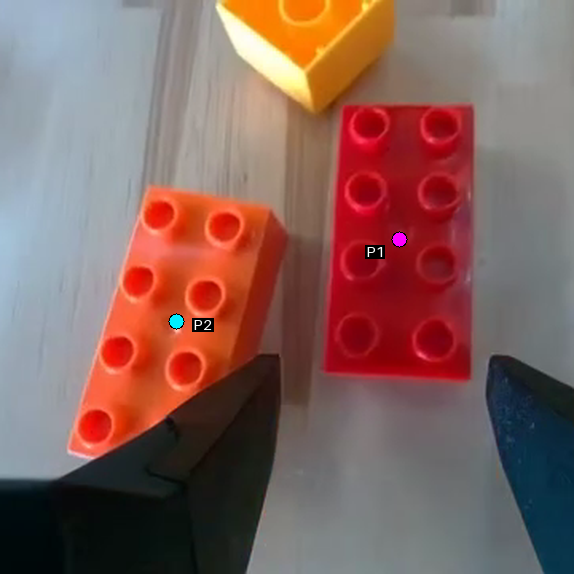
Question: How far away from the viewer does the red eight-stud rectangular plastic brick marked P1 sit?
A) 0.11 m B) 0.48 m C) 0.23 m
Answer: A

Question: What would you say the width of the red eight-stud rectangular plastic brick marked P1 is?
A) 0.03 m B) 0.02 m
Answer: A

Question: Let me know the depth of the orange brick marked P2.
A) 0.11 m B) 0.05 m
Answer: A

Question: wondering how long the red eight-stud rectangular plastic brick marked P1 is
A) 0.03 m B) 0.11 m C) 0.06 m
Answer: C

